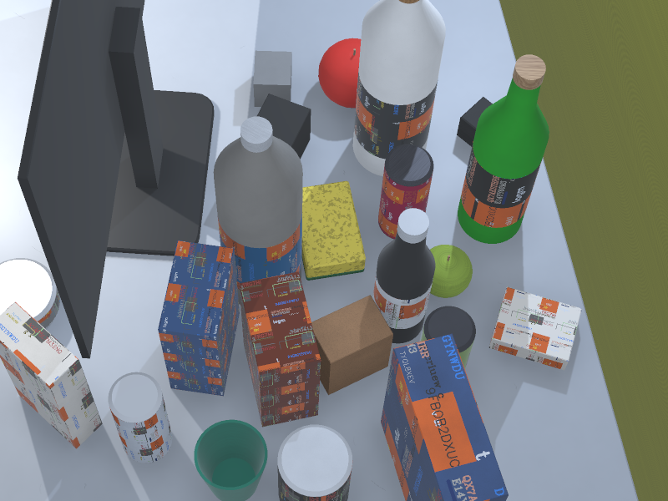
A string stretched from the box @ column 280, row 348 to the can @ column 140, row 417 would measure 0.15 m.
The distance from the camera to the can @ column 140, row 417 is 1.31 m.
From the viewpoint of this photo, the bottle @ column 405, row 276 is 1.36 m away.
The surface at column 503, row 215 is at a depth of 1.50 m.
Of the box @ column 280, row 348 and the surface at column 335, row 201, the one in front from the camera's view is the box @ column 280, row 348.
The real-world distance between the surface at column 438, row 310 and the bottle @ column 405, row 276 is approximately 0.05 m.
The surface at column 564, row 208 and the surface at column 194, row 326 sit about 1.07 m from each other.
